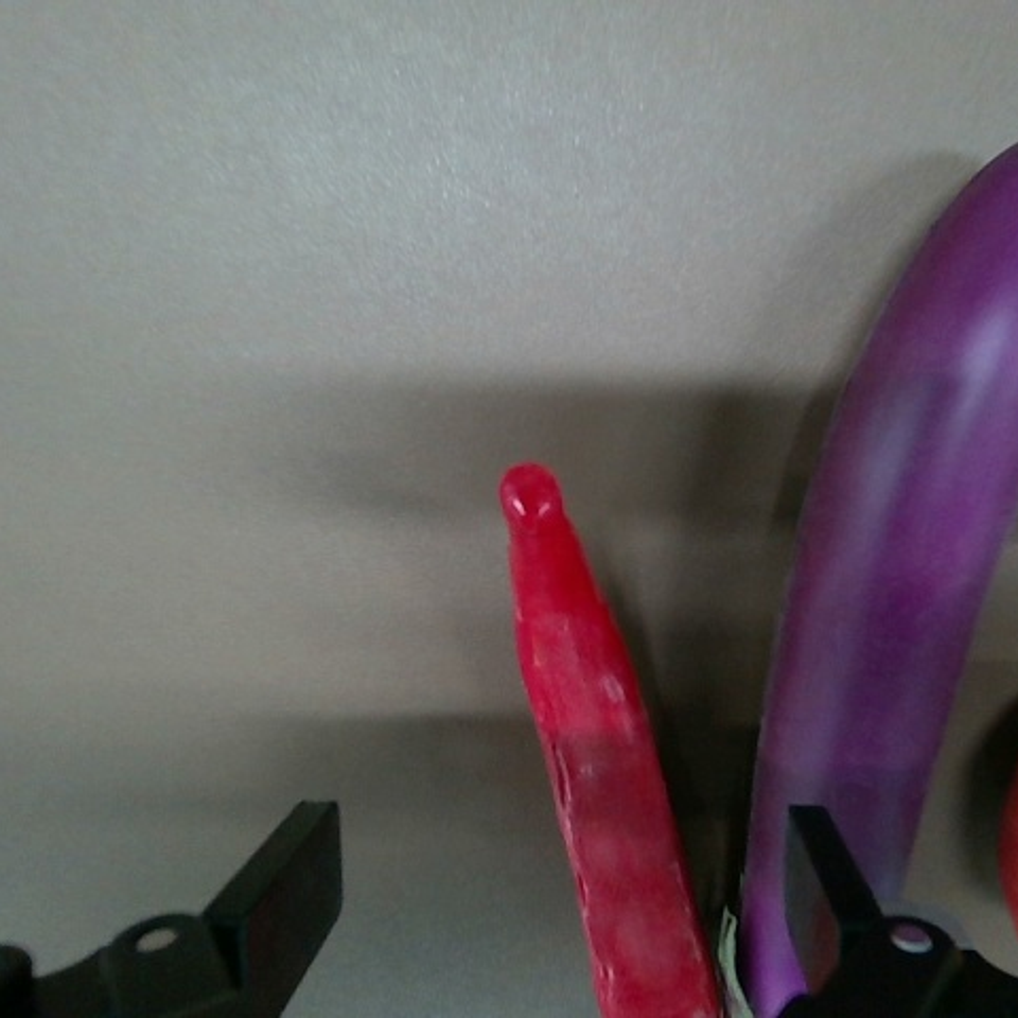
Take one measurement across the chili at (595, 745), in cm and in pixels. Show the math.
True size: about 2.5 cm
Opposite edges: (545, 758), (652, 732)
Size in the image = sqrt((652 - 545)^2 + (758 - 732)^2) = 110 px
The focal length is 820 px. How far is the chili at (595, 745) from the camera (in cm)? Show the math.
Depth = focal length * true size / size in the image = 820 * 2.5 / 110 = 18.6 cm
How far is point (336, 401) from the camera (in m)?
0.176
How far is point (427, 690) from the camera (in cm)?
19.5
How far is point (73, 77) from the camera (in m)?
0.158
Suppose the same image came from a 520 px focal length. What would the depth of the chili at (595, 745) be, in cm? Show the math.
Depth = focal length * true size / size in the image = 520 * 2.5 / 110 = 11.8 cm
